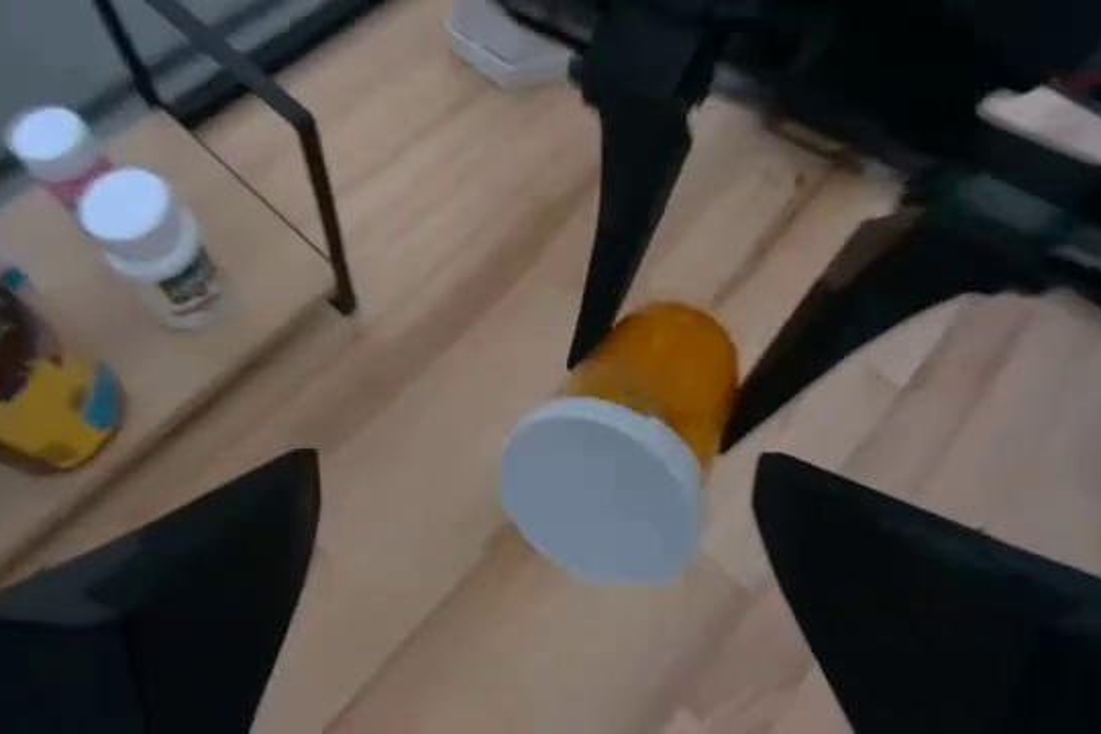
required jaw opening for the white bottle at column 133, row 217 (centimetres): 4.6
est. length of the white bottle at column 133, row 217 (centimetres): 9.6
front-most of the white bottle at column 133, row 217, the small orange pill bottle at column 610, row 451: small orange pill bottle
